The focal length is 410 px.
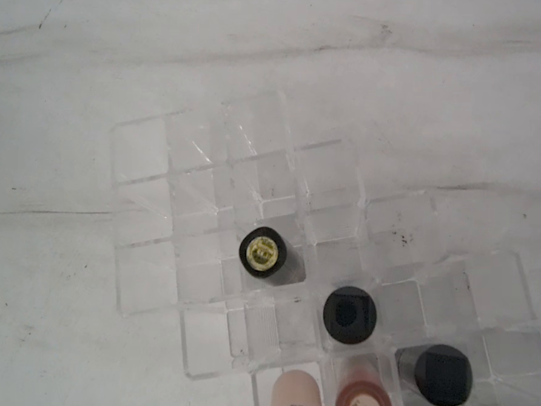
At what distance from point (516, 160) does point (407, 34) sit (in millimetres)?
99

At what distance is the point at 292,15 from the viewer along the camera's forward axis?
27.7 cm

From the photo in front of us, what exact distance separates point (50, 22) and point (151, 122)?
0.115m

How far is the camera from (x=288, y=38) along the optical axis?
0.273m

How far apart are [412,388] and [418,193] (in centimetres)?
11.5

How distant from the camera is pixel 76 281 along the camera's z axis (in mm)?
258

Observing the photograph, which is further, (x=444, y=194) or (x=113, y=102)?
(x=113, y=102)

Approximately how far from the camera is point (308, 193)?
0.243 meters

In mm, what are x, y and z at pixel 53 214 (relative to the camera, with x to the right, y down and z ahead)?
(-138, 8, 273)

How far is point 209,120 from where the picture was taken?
0.879 feet

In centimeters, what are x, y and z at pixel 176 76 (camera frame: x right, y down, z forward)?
(-6.1, -7.8, 28.1)

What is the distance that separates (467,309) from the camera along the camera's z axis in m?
0.209

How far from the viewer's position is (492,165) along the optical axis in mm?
227

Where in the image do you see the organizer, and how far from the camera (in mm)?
(144,154), 271 mm

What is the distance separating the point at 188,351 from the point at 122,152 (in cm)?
12.7

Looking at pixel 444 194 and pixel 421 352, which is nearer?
pixel 421 352

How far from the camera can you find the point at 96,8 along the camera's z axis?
0.308m

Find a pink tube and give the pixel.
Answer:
[295,403]

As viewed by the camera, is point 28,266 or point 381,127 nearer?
point 381,127
